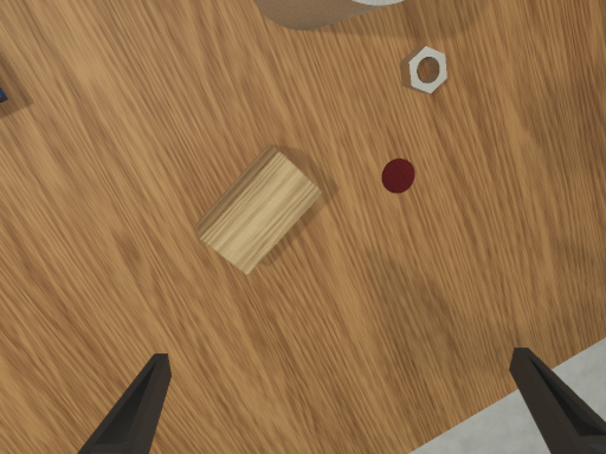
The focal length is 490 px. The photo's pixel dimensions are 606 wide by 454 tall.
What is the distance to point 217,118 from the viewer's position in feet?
0.979

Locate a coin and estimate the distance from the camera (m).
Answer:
[398, 175], 0.341 m

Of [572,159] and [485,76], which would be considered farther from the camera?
[572,159]

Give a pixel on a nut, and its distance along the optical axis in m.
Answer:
[434, 70], 0.320 m

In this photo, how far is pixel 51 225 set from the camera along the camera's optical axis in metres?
0.290

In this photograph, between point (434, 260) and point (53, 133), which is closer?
point (53, 133)

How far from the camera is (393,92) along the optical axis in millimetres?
324

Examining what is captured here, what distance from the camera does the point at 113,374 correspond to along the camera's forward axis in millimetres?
327

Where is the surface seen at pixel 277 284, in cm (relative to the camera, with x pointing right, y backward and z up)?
(-1.8, -34.1, -4.0)

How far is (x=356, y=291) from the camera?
0.361m

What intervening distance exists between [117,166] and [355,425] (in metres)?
0.272

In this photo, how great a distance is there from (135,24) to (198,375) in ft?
0.759

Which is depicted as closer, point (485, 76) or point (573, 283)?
point (485, 76)

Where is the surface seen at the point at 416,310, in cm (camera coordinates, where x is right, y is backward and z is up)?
(8.8, -38.0, -6.5)

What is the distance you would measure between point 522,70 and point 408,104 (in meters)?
0.090

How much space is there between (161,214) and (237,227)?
0.054 meters

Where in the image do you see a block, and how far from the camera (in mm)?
[257,209], 288 mm

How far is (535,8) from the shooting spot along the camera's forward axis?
0.335 m

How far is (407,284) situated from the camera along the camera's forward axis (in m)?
0.371

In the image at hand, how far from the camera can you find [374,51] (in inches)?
12.32
